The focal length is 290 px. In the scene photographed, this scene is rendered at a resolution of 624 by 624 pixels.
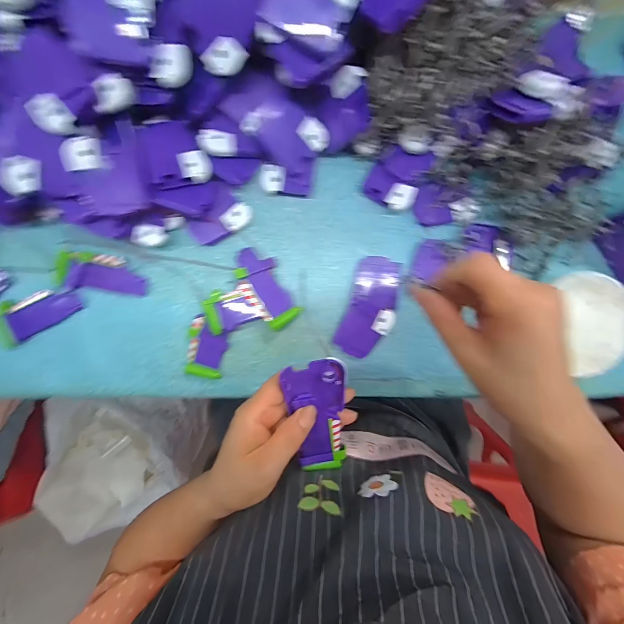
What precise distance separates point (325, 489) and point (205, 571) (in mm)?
110

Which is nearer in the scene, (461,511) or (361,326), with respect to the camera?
(461,511)

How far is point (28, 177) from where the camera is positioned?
0.240m

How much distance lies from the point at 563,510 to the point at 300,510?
8.93 inches

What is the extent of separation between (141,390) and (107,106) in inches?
10.72

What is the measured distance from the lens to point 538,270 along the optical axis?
0.321 m

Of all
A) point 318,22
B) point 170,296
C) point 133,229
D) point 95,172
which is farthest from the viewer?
point 170,296

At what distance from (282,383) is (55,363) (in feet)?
0.877

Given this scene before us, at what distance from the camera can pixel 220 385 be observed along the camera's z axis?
0.330 metres

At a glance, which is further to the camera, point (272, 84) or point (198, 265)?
point (198, 265)

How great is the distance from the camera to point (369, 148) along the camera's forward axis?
29.2 centimetres

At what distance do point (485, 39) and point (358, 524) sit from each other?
38.1 cm

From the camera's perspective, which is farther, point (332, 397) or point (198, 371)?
point (198, 371)

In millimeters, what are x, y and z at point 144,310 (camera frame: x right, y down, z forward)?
(-181, -2, 320)

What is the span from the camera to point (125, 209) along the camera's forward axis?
0.264 m

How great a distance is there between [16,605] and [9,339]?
6.550 ft

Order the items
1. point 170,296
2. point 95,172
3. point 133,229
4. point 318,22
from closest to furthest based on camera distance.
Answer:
point 318,22 → point 95,172 → point 133,229 → point 170,296

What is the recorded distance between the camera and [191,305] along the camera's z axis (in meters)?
0.320

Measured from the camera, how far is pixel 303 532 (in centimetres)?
23.4

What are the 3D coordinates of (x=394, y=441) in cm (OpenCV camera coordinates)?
(9.0, 14.1, 32.0)

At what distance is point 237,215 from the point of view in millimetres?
307

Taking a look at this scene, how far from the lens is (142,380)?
0.327 meters

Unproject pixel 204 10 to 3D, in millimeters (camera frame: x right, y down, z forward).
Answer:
(-82, -230, 226)
